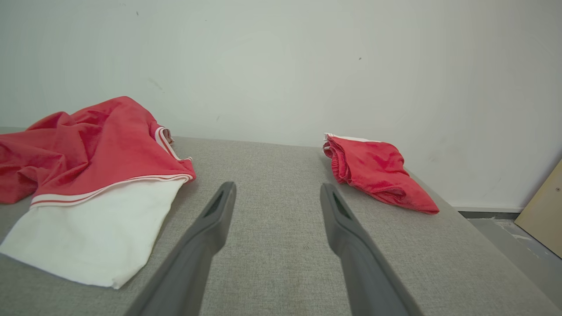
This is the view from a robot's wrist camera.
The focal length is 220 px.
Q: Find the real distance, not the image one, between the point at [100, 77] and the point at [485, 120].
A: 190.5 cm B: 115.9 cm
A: B: 115.9 cm
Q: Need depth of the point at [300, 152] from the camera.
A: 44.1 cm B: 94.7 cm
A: A: 44.1 cm
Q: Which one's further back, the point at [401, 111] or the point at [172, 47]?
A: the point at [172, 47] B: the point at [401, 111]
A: B: the point at [401, 111]
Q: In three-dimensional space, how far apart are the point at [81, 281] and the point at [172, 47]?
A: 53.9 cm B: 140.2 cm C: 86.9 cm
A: A: 53.9 cm
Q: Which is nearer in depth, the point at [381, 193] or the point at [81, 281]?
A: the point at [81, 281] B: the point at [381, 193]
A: A: the point at [81, 281]
